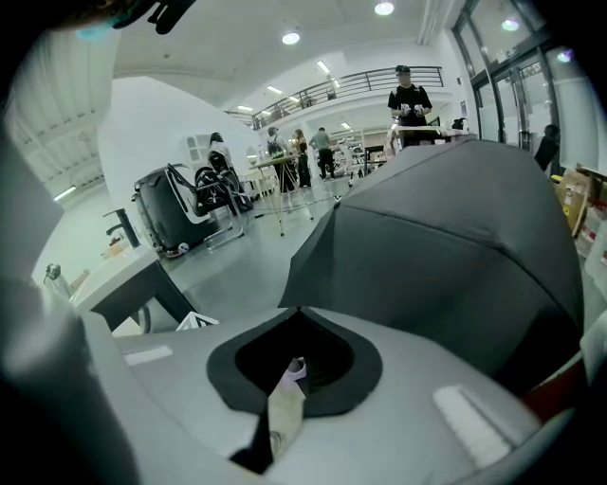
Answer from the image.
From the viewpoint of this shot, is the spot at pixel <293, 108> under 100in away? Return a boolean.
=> False
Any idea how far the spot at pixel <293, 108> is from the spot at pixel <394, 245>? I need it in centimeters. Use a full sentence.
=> Measured point to point, the spot at pixel <293, 108> and the spot at pixel <394, 245> are 681.6cm apart.
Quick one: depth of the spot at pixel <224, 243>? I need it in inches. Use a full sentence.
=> The range from the camera to the spot at pixel <224, 243> is 58.2in.
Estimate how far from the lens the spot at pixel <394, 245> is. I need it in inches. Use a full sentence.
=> From where the picture was taken, the spot at pixel <394, 245> is about 7.5in away.
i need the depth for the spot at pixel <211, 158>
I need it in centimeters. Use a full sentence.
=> The camera is separated from the spot at pixel <211, 158> by 199.8cm.
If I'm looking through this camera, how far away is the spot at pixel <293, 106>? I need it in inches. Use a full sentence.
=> The depth of the spot at pixel <293, 106> is 178.2in.
